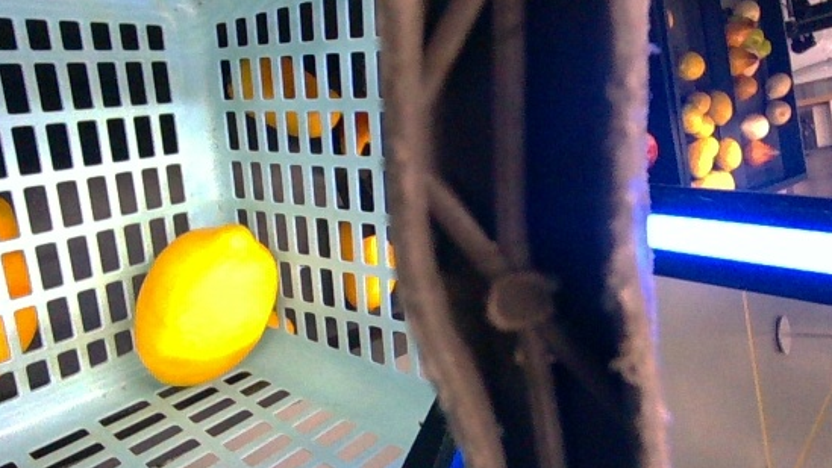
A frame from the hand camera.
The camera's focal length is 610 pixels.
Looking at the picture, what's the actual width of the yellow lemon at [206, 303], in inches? 3.2 inches
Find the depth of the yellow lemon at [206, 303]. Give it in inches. 11.7 inches
